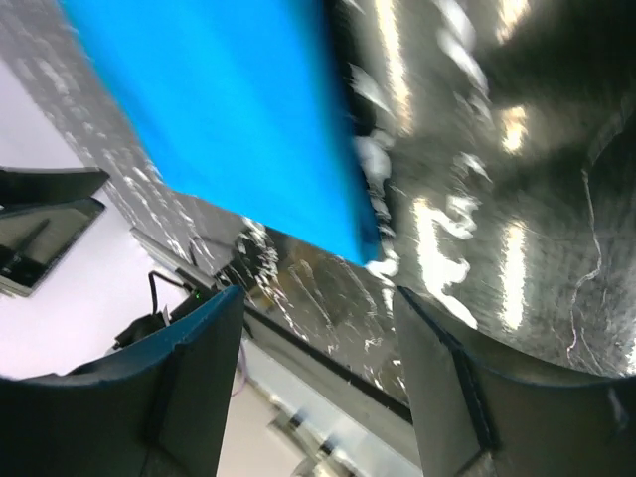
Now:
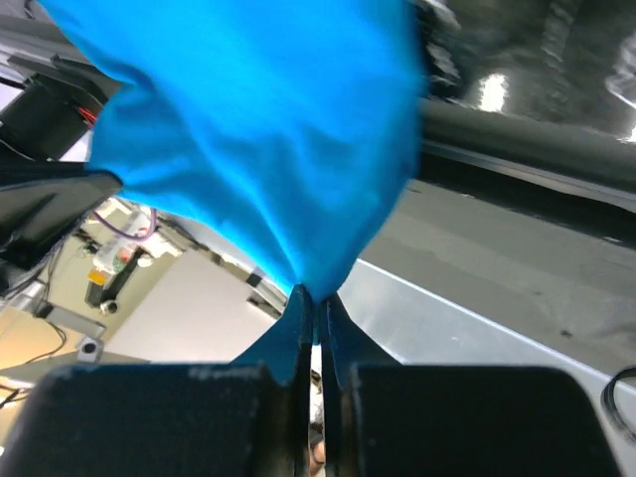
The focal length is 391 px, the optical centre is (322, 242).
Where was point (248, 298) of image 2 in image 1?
[271, 421]
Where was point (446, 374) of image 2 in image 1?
on the gripper
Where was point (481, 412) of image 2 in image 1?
on the gripper
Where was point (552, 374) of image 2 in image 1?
on the gripper
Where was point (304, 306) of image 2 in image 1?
on the gripper
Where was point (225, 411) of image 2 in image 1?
on the gripper
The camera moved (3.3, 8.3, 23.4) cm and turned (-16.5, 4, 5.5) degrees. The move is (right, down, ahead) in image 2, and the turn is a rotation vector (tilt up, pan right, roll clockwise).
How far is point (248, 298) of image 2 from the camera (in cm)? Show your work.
In image 1: (271, 421)
Lens distortion: small
Corrected for the turn = (271, 421) rotated by (16.5, -4, -5.5) degrees = (259, 304)
Parallax in x = 259 − 248 = 11 px
Pixels from centre = 259 − 322 = -63 px
Depth = (focal length × move right − pixels from centre × move ahead) / parallax = (391 × 3.3 − (-63) × 23.4) / 11 = (1290.3 − (-1474.2)) / 11 = 2764.5 / 11 = 251.3 cm
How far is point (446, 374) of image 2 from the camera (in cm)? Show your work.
In image 1: it moves with the camera, so can't triangulate
Estimated depth ≈ 3.3 cm
